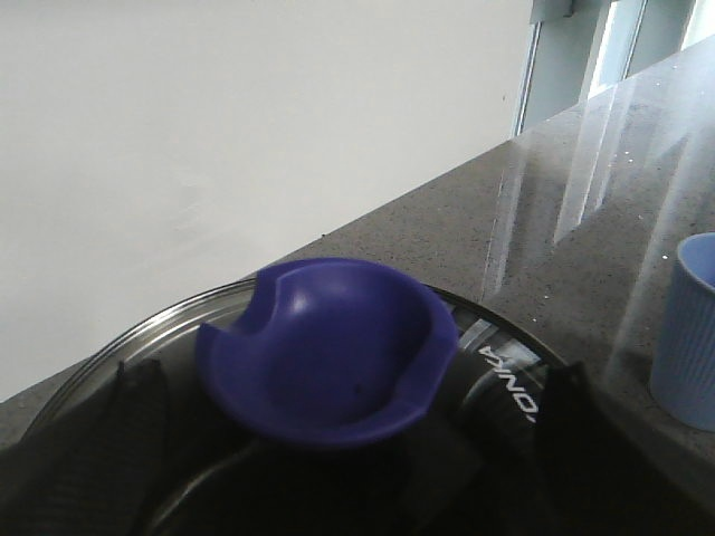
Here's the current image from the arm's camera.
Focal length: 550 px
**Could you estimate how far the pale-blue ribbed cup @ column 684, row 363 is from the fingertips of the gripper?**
The fingertips are 296mm from the pale-blue ribbed cup @ column 684, row 363.

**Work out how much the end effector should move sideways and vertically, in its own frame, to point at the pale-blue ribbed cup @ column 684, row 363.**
The sideways and vertical offset from the gripper's axis to the pale-blue ribbed cup @ column 684, row 363 is 199mm to the right and 112mm down.

